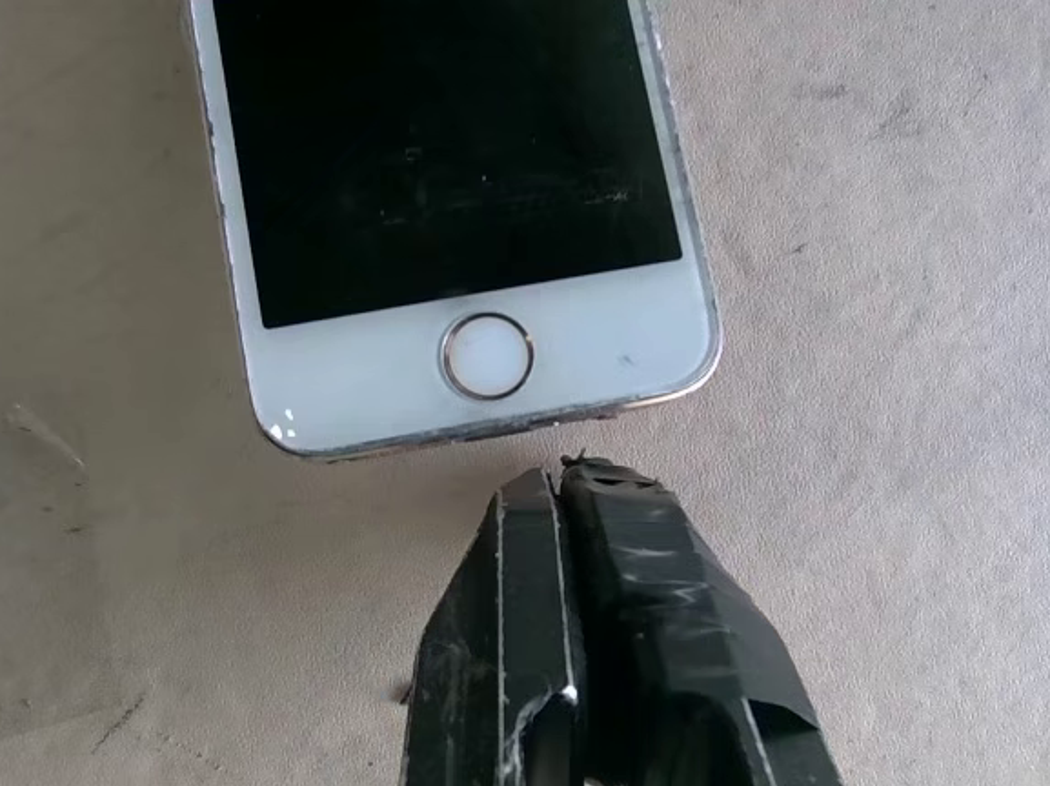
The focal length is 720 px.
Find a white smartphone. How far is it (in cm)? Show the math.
Pixel: (466, 246)
Endpoints: (226, 236), (680, 164)
Size in the image = √((680 - 226)² + (236 - 164)²) = 460 px
Actual size ≈ 5.6 cm
Depth = focal length · actual size / size in the image = 720 · 5.6 / 460 = 8.8 cm
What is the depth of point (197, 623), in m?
0.104
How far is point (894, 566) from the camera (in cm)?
10.8
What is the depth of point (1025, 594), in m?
0.109
